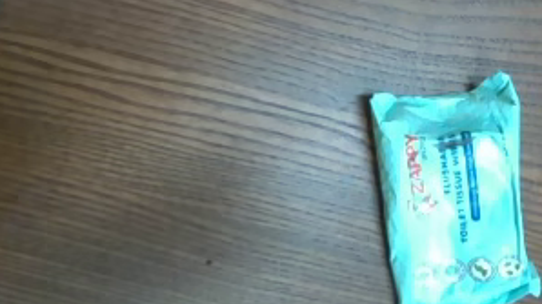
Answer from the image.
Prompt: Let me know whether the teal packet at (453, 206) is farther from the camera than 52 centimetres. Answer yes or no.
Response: no

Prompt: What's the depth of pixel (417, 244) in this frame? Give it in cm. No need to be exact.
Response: roughly 31 centimetres

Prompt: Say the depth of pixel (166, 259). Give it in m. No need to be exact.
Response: roughly 0.32 metres

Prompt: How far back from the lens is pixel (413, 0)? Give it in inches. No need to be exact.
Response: roughly 13 inches

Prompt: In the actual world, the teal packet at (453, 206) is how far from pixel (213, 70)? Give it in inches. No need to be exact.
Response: roughly 6 inches

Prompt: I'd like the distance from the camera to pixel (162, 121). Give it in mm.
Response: roughly 318 millimetres

